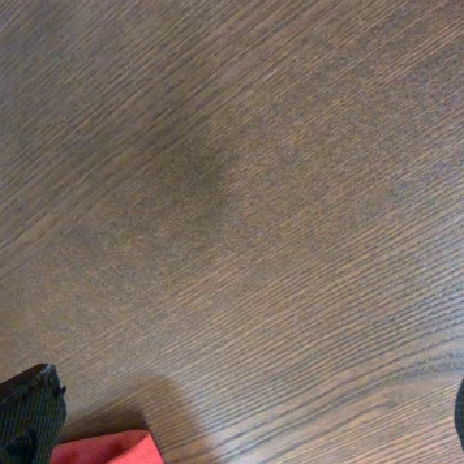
The fabric at x=125, y=450 is the target. How far do I shift sideways and vertically to align?
Options: left 8 centimetres, then up 14 centimetres | right 8 centimetres, then up 14 centimetres | left 8 centimetres, then down 14 centimetres | right 8 centimetres, then down 14 centimetres
Answer: left 8 centimetres, then down 14 centimetres
what's the forward distance to the fabric at x=125, y=450 from the fingertips along the gripper's pointing direction
Options: 16 centimetres | 9 centimetres
Answer: 9 centimetres
